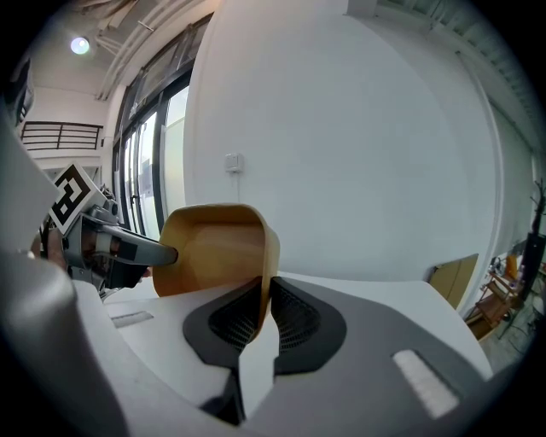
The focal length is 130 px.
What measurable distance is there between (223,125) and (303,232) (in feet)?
2.157

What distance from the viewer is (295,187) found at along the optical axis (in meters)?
0.529

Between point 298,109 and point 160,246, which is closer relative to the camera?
point 160,246

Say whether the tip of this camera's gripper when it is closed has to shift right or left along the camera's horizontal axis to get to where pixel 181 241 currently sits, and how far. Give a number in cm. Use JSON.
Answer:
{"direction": "left", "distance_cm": 11.9}

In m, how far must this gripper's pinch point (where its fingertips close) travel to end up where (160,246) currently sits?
0.134

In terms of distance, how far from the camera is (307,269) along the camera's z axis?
57.5cm

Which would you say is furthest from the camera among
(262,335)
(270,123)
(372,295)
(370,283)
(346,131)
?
(270,123)

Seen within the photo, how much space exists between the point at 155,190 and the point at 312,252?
179.1 centimetres

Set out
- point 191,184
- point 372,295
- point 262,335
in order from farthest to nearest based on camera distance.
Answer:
1. point 191,184
2. point 372,295
3. point 262,335

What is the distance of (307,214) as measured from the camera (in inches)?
21.06

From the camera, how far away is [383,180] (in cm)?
41.8

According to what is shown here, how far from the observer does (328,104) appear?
0.418 metres

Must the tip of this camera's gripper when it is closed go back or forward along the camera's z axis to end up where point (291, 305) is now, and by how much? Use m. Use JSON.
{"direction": "back", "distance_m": 0.031}

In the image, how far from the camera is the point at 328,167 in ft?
1.564

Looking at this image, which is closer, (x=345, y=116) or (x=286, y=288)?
(x=286, y=288)

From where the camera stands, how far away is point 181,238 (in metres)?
0.158

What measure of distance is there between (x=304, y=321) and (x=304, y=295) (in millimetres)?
16

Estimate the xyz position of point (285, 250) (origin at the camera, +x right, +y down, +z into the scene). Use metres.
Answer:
(0.064, 0.163, 0.590)

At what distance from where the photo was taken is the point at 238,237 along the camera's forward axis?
14.5 cm

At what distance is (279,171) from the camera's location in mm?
535

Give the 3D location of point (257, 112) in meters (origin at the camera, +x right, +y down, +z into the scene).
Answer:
(-0.067, -0.480, 0.504)

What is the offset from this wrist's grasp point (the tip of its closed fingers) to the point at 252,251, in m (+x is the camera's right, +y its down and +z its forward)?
(-0.013, -0.014, 0.030)

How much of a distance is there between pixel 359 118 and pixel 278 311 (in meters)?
0.670

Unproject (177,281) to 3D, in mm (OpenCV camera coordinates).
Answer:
(-132, 93, 147)

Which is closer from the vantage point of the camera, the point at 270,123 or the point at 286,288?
the point at 286,288

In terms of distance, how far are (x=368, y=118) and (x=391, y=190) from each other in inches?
12.42

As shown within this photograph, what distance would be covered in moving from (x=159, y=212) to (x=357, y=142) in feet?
6.447
